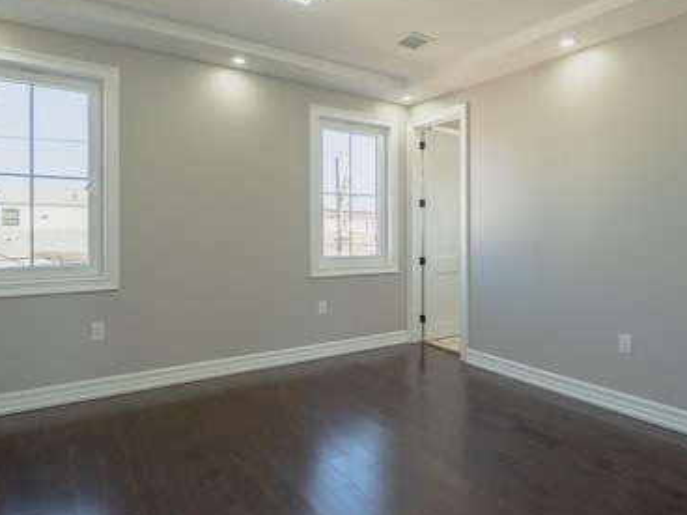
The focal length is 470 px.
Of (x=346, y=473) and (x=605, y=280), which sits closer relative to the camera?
(x=346, y=473)

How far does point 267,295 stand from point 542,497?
8.88ft

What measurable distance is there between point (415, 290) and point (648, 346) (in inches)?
95.1

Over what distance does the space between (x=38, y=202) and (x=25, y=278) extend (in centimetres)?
53

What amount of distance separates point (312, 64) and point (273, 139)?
73cm

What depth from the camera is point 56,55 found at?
131 inches

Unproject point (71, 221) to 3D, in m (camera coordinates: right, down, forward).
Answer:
(-1.92, -0.27, 3.54)

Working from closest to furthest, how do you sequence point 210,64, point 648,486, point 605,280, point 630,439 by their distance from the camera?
point 648,486 → point 630,439 → point 605,280 → point 210,64

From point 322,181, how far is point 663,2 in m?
2.94

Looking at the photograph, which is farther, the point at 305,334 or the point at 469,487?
the point at 305,334

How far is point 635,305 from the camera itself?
3.08 metres

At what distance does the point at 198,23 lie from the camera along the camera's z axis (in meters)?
3.39

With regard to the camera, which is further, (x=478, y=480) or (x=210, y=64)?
(x=210, y=64)

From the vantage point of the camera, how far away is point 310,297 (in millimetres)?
4473

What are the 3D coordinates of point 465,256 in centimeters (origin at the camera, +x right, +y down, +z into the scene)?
(115, -2, 432)

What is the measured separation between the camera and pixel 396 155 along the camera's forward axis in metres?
4.97

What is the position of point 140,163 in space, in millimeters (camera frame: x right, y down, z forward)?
(-1493, -715, 3640)

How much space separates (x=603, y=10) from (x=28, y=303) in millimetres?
4190

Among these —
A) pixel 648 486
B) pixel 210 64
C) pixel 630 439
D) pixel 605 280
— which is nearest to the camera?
pixel 648 486

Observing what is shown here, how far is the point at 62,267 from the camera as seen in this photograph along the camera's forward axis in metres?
3.52

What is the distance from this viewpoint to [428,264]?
5.16 metres

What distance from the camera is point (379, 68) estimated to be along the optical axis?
14.0 feet

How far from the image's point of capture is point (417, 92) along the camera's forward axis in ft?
15.0
